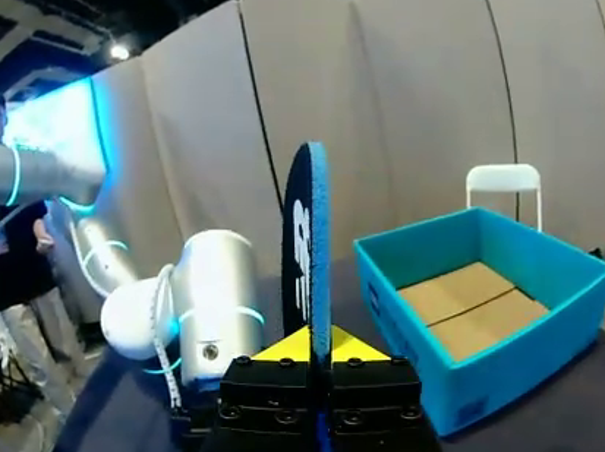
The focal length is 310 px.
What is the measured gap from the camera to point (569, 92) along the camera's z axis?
116.1 centimetres

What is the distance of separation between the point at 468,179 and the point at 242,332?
160.1 centimetres

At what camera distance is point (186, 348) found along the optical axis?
29.0 centimetres

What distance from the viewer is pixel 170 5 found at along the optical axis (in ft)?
11.26

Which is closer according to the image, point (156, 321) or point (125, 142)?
point (156, 321)

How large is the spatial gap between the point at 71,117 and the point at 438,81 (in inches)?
87.96

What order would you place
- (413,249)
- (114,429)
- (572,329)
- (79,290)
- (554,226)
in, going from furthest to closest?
(79,290), (554,226), (413,249), (114,429), (572,329)

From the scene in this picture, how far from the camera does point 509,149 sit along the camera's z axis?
4.895 ft

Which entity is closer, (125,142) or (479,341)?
(479,341)

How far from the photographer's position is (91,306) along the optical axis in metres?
1.96

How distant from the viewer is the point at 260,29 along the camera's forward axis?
1299mm

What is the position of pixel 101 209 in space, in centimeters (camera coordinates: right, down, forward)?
(-132.6, -9.3, 172.4)

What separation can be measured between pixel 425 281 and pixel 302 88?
1.19 metres

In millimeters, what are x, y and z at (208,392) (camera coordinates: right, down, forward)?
(-100, 174, 279)

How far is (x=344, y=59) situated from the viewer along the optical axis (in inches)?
58.65

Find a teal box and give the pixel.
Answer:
(478, 351)

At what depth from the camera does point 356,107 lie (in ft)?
5.19

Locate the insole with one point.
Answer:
(308, 250)

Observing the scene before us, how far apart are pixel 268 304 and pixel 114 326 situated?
441 mm
